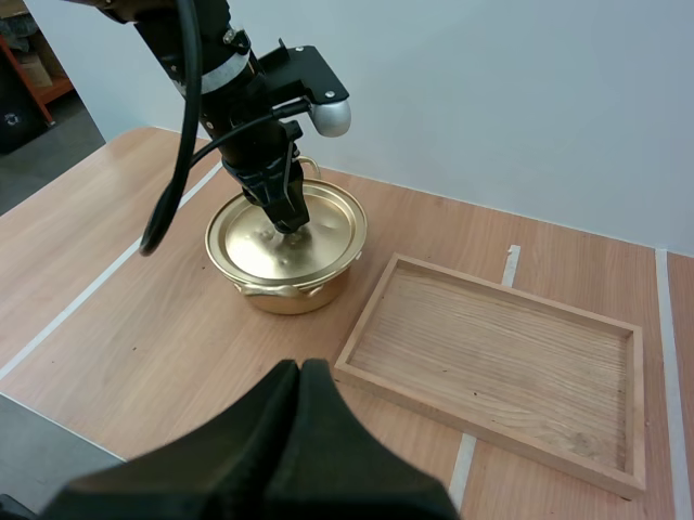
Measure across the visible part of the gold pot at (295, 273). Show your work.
Real size ≈ 15.2 cm
Edge pixels: (217, 266), (365, 232)
Size in pixels = √((365 - 217)² + (266 - 232)²) = 152 px
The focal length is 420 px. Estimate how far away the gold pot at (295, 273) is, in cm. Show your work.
Depth = focal length · real size / size in pixels = 420 · 15.2 / 152 = 42.0 cm
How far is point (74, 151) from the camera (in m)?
1.93
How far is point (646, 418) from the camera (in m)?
0.37
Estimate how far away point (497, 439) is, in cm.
35.4
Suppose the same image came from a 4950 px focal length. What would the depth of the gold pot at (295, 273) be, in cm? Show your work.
Depth = focal length · real size / size in pixels = 4950 · 15.2 / 152 = 495.0 cm
